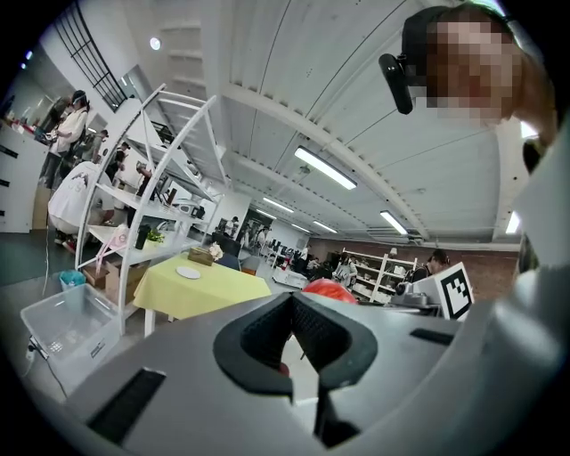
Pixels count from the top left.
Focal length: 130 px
(1) What is the depth value of pixel (307, 102) in m?
Solution: 1.37 m.
(2) Can you tell how far pixel (240, 202) is from the camera in m?
Solution: About 5.80 m.
(3) Next, the distance between pixel (256, 147) and the plate @ (188, 272). Use m.
Solution: Around 2.86 m.
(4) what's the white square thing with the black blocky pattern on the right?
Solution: A fiducial marker
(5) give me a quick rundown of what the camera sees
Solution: A fisheye view past a dark gripper into a busy indoor workspace with white shelving, a cloth-covered table, several people and strip lights on a white ceiling.
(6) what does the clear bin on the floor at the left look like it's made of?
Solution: It looks like translucent plastic.
(7) which of the plate @ (188, 272) and pixel (305, 181) does the camera see from farther away
Solution: Pixel (305, 181), by depth.
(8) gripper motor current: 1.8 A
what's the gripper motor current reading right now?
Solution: The gripper motor current is 1.8 A.
